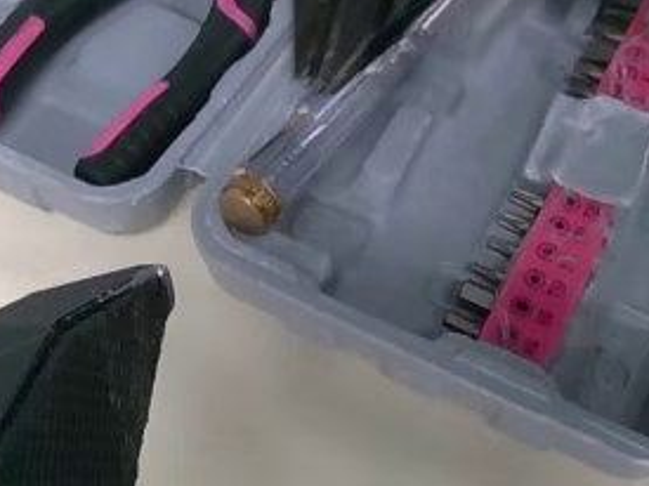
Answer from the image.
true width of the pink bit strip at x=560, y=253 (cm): 1.7
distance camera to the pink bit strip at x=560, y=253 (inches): 8.3
